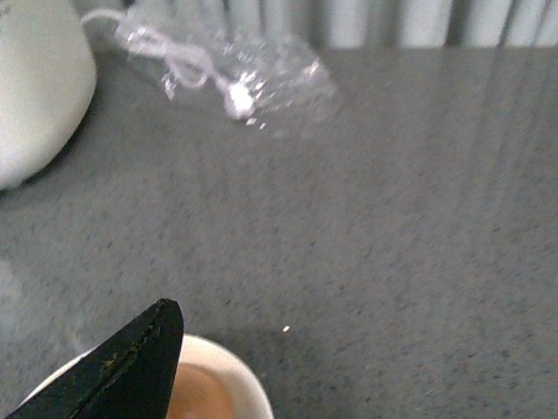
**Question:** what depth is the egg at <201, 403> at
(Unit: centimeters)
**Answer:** 22.5 centimeters.

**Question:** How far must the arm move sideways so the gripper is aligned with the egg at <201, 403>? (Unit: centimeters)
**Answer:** Left: 6.7 centimeters.

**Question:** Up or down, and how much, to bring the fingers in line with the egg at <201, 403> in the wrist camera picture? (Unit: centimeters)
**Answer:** Down: 12.3 centimeters.

